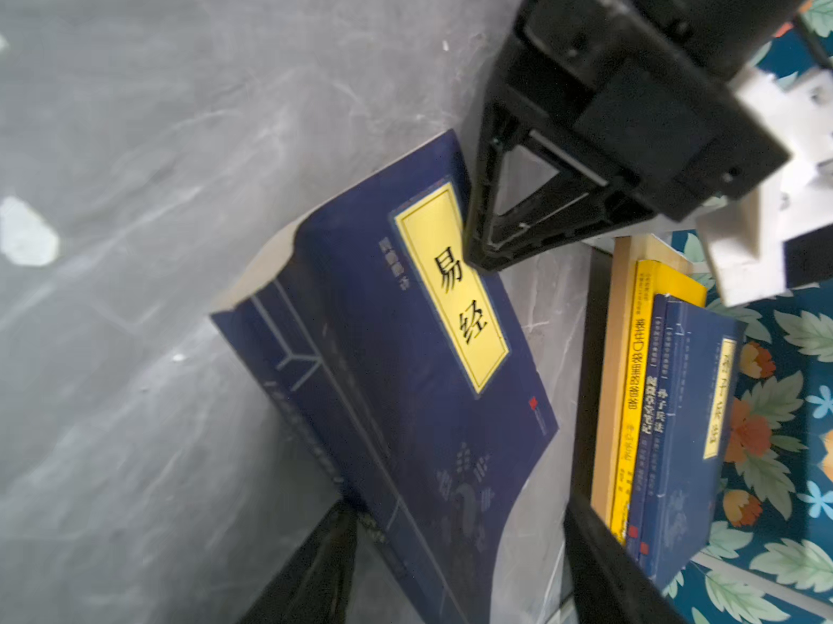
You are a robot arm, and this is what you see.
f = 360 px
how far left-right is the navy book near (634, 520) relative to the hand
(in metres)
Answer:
right by 0.118 metres
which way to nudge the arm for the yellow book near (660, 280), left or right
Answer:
right
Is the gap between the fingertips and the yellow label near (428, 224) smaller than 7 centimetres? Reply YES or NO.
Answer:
NO
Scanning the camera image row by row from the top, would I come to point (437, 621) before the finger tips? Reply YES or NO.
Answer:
NO
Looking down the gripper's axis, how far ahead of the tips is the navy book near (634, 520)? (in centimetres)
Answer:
9.0 centimetres
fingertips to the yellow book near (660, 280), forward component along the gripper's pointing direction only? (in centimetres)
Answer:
16.8 centimetres
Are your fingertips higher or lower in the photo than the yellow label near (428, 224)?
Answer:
lower
